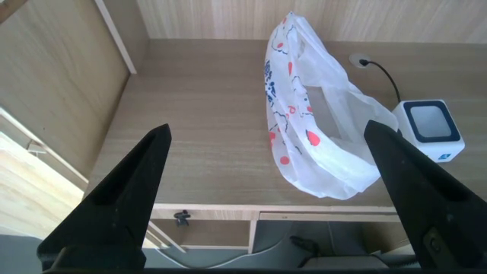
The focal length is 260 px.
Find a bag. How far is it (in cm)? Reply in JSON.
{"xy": [320, 109], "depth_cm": 50.0}
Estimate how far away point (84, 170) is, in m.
0.445
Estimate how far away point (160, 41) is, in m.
0.623
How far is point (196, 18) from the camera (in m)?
0.583
